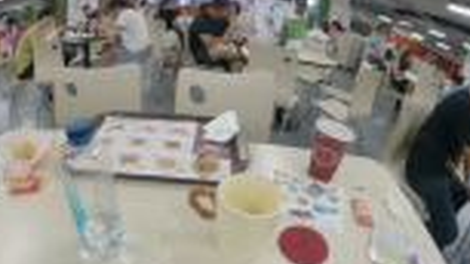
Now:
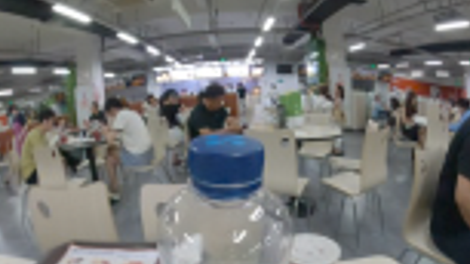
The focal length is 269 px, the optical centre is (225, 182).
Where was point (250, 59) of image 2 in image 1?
out of view
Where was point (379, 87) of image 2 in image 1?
[376, 35]
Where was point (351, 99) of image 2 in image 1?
[346, 39]
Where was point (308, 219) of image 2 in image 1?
[293, 134]
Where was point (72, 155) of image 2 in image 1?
[66, 50]
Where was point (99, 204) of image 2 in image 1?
[131, 82]
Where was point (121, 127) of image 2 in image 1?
[123, 25]
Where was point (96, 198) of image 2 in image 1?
[128, 76]
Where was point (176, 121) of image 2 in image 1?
[173, 25]
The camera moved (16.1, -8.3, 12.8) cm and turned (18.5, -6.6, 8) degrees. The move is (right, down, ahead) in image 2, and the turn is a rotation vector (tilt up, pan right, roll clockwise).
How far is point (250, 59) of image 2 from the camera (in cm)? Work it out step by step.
Match in image 1: out of view, so can't triangulate
Estimated depth ≈ 677.3 cm
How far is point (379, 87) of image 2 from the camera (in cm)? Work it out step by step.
Match in image 1: (376, 35)
Lens distortion: too large to triangulate
Estimated depth ≈ 612.7 cm
